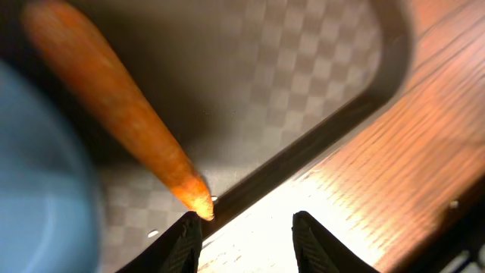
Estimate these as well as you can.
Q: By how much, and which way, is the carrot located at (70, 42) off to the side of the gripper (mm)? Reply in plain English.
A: Should be 76 millimetres to the left.
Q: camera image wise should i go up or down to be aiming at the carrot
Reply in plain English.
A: Move the hand up.
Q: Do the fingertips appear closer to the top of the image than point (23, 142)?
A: No.
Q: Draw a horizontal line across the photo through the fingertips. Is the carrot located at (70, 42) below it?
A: No.
